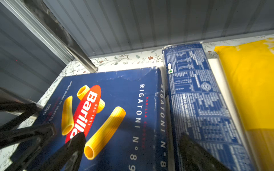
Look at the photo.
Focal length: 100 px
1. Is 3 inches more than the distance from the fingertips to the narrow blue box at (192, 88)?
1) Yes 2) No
2)
